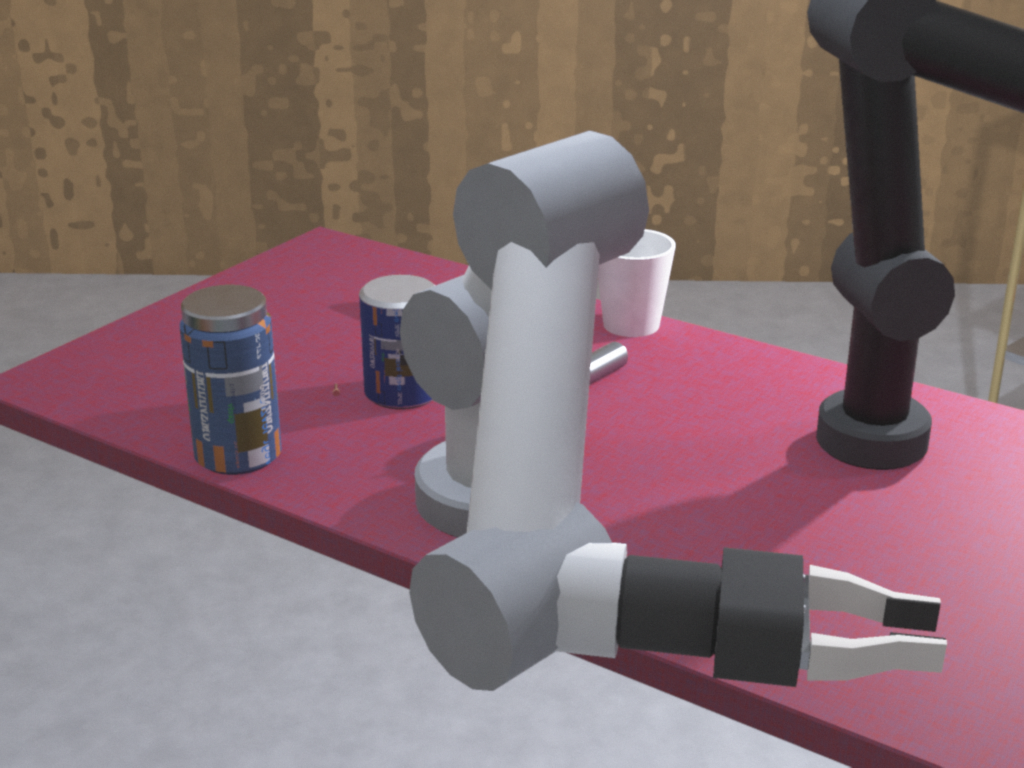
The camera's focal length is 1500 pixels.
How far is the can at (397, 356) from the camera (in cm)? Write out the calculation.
Physical size ≈ 12.5 cm
Edges: (397, 275), (397, 408)
Size in pixels = 408 - 275 = 133 px
Distance from the camera = focal length · physical size / size in pixels = 1500 · 12.5 / 133 = 141.0 cm
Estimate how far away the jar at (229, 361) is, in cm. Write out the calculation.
Physical size ≈ 16.4 cm
Edges: (221, 285), (241, 473)
Size in pixels = √((241 - 221)² + (473 - 285)²) = 189 px
Distance from the camera = focal length · physical size / size in pixels = 1500 · 16.4 / 189 = 130.2 cm
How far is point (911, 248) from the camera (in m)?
1.239
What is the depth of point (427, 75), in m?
3.638
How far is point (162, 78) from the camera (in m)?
3.661
